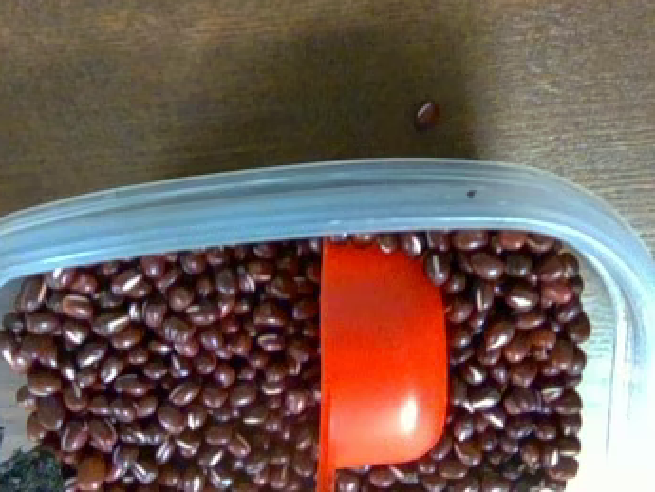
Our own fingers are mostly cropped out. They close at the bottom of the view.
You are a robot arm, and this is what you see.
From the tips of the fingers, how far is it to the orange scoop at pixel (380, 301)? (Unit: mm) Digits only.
50
